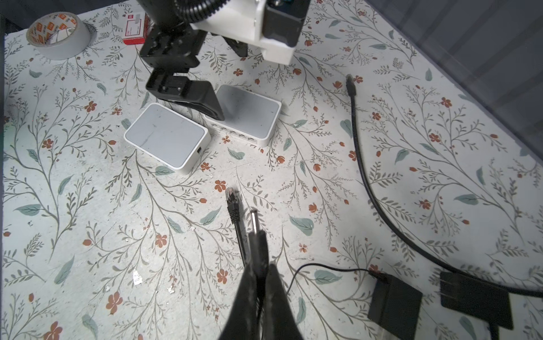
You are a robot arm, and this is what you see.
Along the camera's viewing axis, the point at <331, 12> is 40 cm out.
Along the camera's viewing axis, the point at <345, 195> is 26 cm out.
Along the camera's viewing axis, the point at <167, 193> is 26 cm out.
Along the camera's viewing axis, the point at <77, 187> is 26 cm out.
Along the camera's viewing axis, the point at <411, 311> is 19 cm out.
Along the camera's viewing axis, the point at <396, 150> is 29 cm out.
